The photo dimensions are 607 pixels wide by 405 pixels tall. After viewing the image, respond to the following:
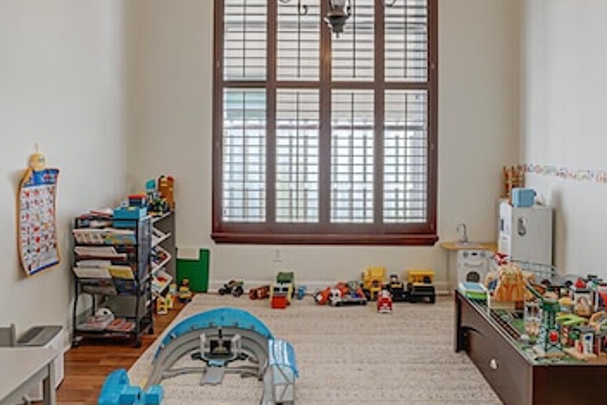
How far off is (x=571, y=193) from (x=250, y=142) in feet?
8.53

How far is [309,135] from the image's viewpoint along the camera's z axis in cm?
532

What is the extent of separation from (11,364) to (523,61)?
4319 mm

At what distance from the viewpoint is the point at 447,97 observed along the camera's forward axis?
5.19 m

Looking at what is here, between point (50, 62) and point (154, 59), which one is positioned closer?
point (50, 62)

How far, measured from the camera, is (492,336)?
10.2 ft

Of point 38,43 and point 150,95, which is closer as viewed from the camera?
point 38,43

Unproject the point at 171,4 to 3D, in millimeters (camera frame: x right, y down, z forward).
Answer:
(-1122, -1693, 5156)

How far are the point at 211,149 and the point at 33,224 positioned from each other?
212cm

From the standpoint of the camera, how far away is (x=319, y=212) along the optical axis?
5361 mm

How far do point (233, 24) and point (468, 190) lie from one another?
2466 mm

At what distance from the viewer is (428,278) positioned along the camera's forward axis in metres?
5.05

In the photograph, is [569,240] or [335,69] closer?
[569,240]

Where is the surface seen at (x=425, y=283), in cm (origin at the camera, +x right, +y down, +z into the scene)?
(98, 64, 503)

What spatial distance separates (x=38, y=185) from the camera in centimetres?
335

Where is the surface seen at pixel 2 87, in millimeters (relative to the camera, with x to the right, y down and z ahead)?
(-1434, -556, 2946)

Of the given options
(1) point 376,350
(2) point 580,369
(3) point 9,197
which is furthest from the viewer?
(1) point 376,350

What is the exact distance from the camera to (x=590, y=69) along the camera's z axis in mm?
3681

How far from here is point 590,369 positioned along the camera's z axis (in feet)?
8.18

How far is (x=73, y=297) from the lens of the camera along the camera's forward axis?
3.97m

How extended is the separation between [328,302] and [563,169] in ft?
6.58

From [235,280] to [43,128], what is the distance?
92.2 inches

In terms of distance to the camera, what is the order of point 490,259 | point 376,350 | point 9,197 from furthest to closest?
point 490,259 → point 376,350 → point 9,197
